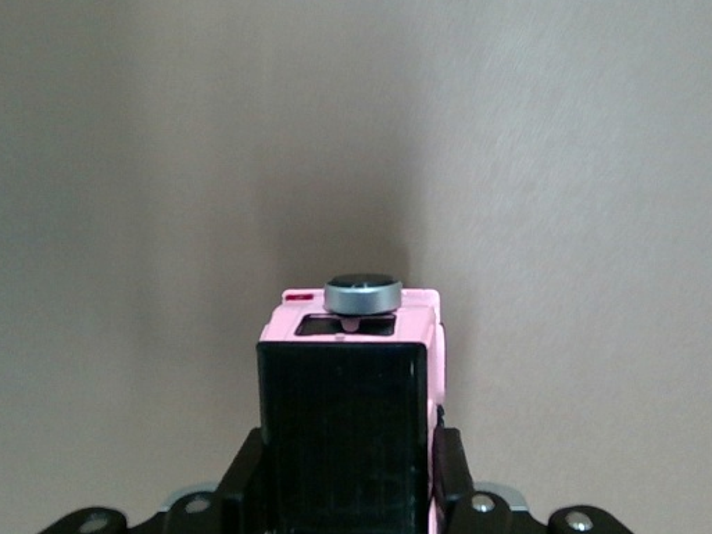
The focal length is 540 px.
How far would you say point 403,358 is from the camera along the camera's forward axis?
0.125 metres

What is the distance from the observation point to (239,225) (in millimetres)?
207

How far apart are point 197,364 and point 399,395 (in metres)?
0.117

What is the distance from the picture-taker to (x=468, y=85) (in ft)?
0.620

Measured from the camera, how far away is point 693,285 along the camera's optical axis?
192 millimetres

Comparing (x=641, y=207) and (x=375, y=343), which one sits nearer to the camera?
(x=375, y=343)

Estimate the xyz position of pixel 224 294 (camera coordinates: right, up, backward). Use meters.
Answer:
(-0.051, -0.011, -0.212)

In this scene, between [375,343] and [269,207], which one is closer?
[375,343]

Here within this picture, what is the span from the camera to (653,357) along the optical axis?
199mm

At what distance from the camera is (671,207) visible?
189 mm

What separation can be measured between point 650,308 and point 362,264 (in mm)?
109

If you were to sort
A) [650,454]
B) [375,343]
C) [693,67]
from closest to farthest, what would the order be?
[375,343] → [693,67] → [650,454]

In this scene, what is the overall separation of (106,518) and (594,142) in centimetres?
18.3

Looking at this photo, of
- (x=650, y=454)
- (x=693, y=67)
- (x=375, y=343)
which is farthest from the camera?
(x=650, y=454)

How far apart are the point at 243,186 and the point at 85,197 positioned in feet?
0.204

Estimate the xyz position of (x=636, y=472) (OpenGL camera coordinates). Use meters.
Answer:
(0.111, -0.081, -0.207)

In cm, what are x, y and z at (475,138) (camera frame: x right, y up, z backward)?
(4.3, 4.7, -19.2)

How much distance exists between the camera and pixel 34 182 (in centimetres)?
21.2

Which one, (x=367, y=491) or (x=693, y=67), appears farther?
(x=693, y=67)

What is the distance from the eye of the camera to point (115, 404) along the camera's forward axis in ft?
0.738

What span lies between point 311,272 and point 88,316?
0.302ft

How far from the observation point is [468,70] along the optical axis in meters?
0.188

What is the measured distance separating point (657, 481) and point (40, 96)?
0.281 meters
